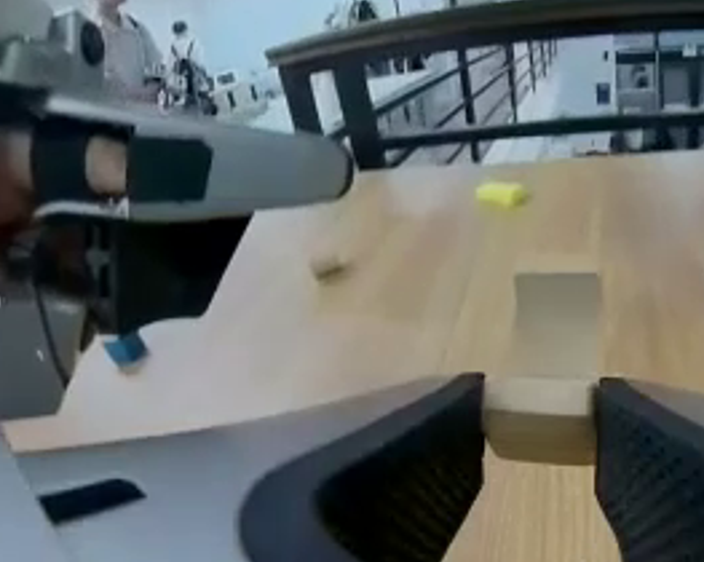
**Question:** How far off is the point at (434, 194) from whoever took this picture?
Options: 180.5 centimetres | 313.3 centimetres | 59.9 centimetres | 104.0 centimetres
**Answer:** 59.9 centimetres

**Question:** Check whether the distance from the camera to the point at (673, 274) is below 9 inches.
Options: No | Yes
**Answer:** No

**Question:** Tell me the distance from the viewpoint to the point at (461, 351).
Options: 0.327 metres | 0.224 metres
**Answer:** 0.327 metres

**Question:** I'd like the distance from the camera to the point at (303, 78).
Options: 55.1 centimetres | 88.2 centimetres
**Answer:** 88.2 centimetres

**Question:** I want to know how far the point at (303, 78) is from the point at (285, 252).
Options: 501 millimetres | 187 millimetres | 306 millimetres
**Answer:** 501 millimetres

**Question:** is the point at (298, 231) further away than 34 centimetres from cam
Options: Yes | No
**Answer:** Yes

